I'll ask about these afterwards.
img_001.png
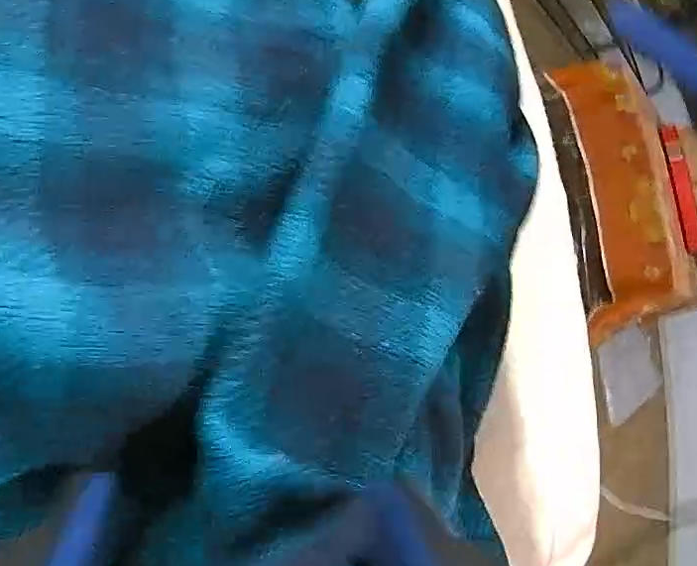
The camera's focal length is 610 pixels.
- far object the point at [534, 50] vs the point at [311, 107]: The point at [534, 50].
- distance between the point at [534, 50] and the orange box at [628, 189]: 0.6m.
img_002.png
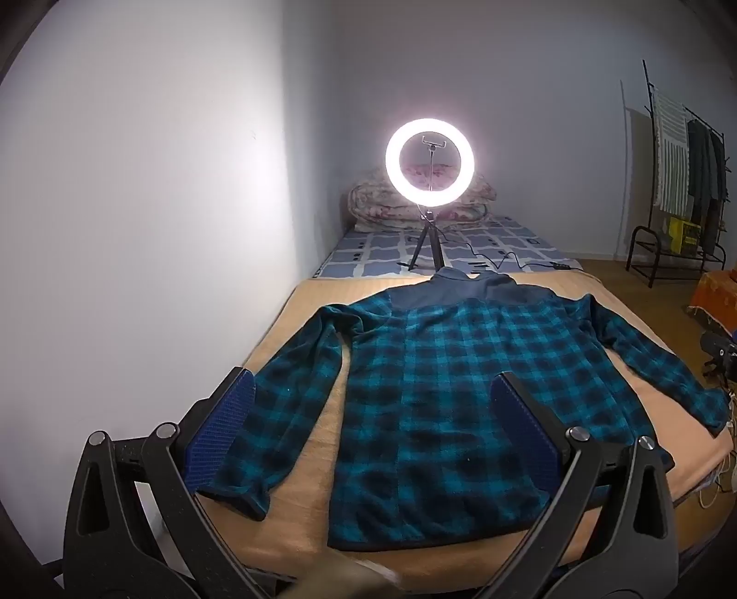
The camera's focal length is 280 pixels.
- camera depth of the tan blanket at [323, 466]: 0.3m.
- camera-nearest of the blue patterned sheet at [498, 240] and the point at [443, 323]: The point at [443, 323].
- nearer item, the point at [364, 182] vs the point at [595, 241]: The point at [364, 182].
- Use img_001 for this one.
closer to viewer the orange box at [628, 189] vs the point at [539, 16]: The orange box at [628, 189].
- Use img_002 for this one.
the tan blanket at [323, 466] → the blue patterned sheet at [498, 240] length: 1.2m.
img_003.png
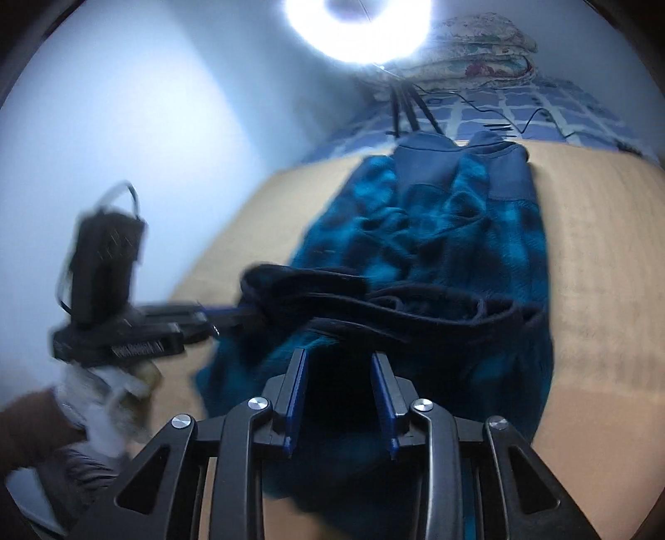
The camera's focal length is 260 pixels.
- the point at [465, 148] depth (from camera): 0.3m.
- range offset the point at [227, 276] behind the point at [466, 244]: 0.2m.
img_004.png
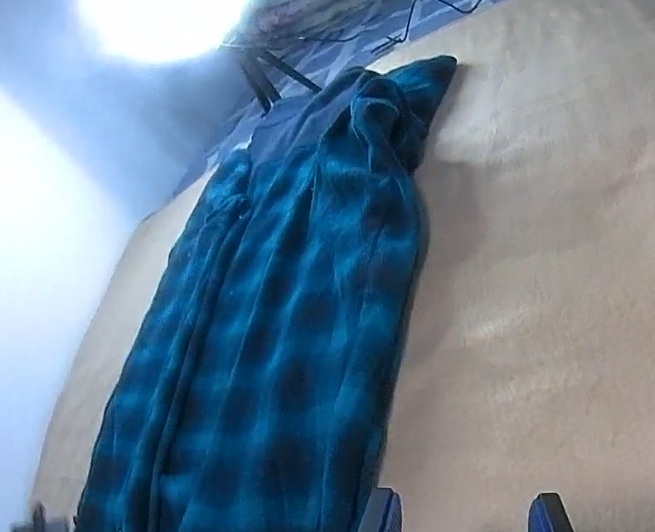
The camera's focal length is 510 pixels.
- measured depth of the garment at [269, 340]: 0.4m.
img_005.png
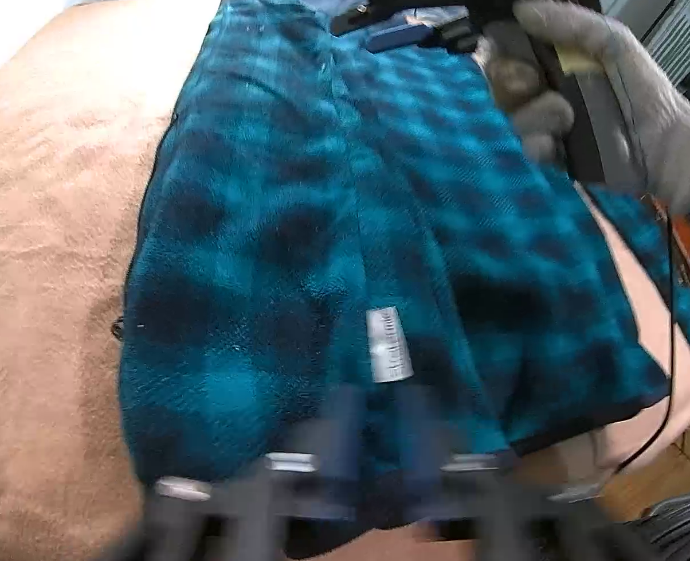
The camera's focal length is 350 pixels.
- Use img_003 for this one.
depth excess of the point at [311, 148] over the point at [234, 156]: 0.2m.
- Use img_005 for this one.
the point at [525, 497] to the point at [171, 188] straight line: 0.2m.
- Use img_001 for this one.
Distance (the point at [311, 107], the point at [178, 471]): 0.1m.
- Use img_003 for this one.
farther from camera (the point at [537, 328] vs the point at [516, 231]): The point at [516, 231].
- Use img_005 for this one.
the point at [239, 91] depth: 0.2m.
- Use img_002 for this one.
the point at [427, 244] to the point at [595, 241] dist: 1.7m.
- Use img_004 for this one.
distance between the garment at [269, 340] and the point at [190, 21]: 0.7m.
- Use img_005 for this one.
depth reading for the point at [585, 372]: 0.2m.
